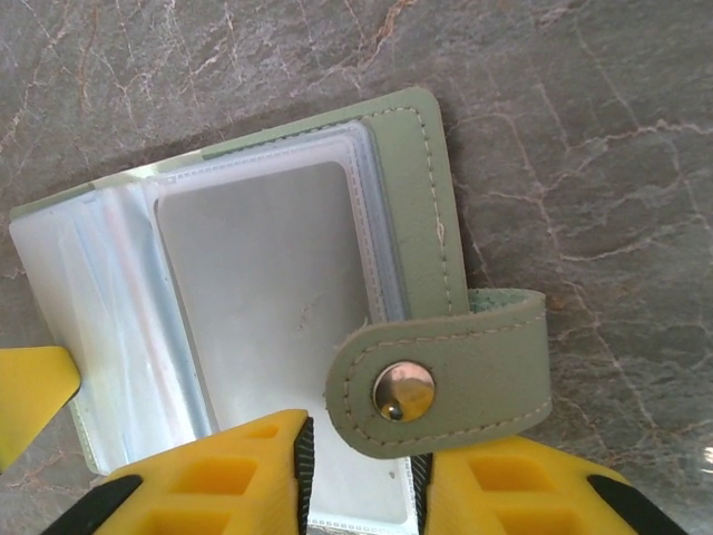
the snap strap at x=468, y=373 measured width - 2.2 cm
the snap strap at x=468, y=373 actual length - 3.8 cm
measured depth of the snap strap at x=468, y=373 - 7.0 cm
